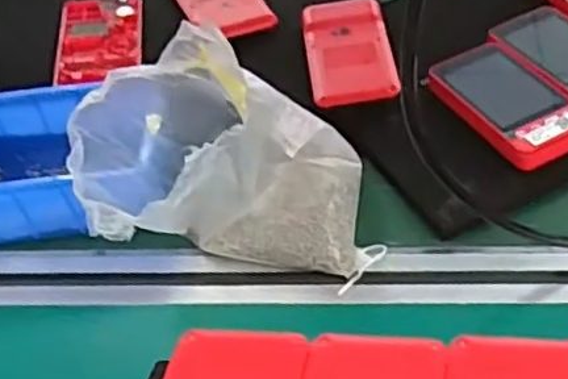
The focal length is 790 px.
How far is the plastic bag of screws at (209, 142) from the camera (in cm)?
46.1
